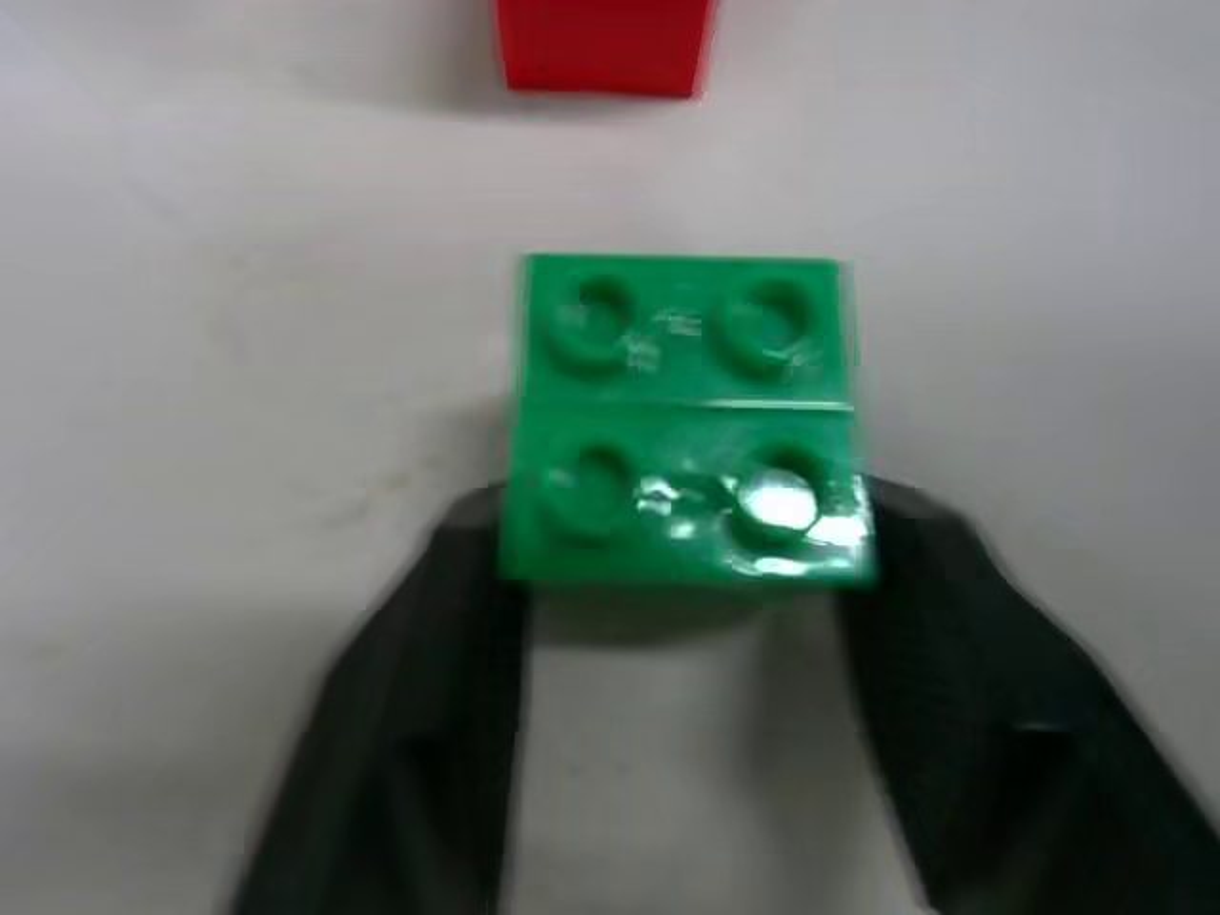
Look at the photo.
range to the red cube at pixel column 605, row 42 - 10.1cm
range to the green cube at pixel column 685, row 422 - 7.6cm
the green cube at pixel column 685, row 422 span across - 3.5cm
